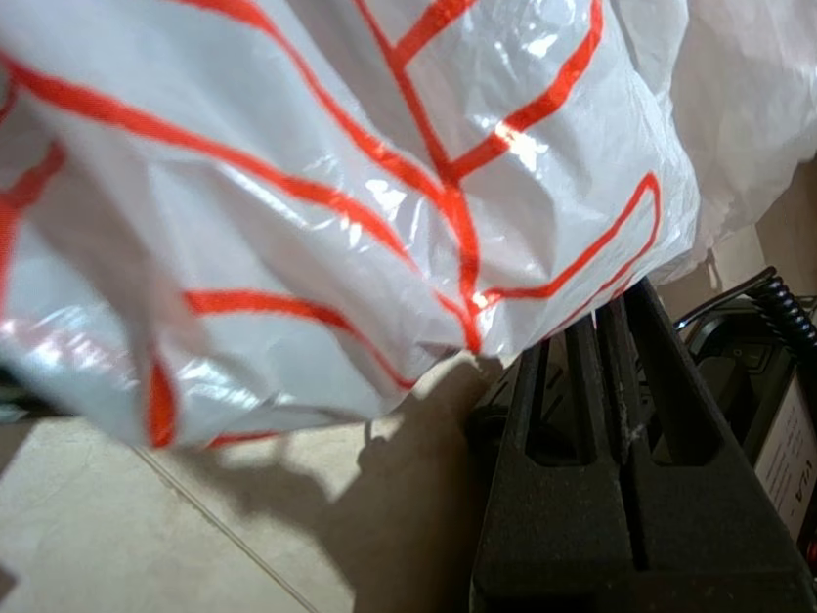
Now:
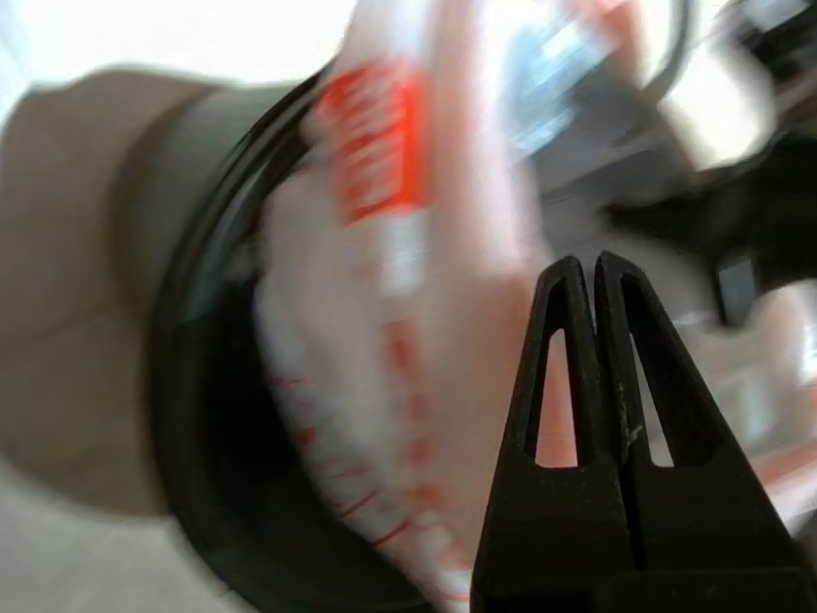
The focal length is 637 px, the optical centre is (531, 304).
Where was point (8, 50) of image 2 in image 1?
out of view
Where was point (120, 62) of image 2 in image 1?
out of view
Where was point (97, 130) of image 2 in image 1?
out of view
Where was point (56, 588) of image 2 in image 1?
out of view
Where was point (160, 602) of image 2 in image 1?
out of view
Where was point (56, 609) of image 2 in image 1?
out of view
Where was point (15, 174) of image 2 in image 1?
out of view
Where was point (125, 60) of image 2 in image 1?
out of view
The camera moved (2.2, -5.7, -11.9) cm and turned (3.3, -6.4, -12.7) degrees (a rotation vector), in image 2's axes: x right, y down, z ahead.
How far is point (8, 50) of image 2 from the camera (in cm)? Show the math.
In image 1: out of view, so can't triangulate
Depth ≈ 36.0 cm
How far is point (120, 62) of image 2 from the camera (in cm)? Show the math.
In image 1: out of view, so can't triangulate
Depth ≈ 39.4 cm
